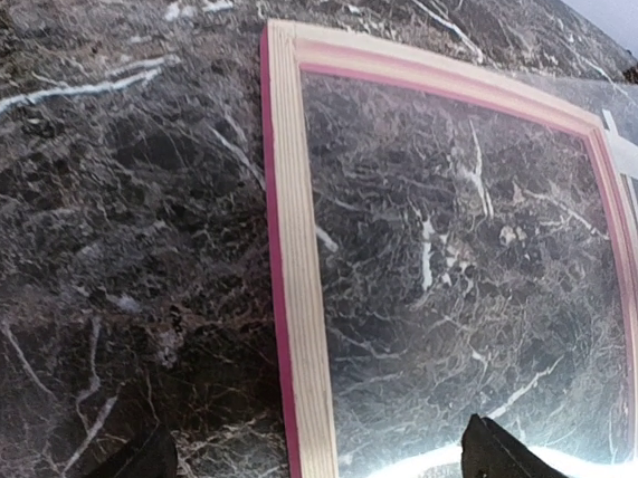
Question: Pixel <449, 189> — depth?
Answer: Estimated at 22.1 centimeters.

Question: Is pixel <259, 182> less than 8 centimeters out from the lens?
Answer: No.

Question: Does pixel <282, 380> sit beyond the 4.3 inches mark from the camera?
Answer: Yes.

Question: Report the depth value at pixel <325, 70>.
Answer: I'd say 21.1 centimeters.

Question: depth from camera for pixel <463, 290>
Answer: I'd say 20.6 centimeters.

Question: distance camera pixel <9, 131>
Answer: Close to 14.2 centimeters.

